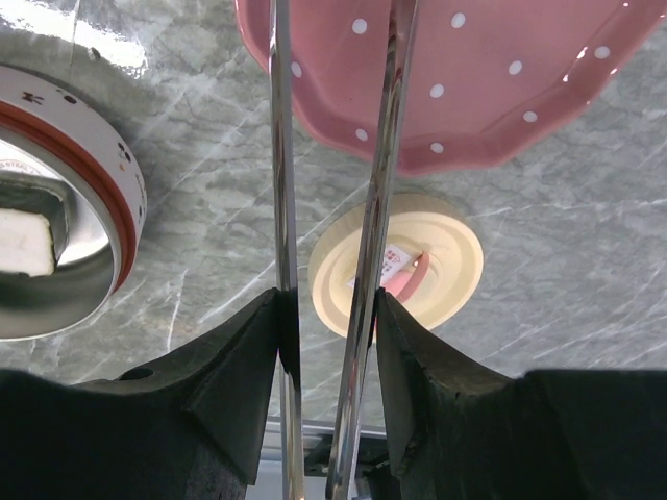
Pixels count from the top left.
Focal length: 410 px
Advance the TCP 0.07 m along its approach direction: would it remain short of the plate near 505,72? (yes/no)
yes

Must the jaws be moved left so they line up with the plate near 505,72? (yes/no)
no

